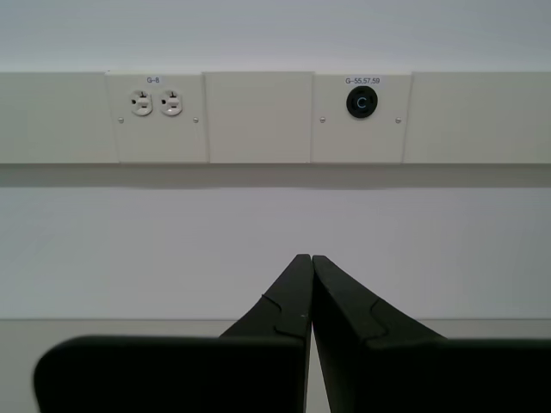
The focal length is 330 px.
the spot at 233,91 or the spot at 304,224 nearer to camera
spot at 233,91
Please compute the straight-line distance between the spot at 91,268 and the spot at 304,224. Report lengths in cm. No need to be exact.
37
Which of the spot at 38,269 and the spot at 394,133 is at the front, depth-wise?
spot at 394,133
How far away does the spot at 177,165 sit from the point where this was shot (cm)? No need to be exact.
48
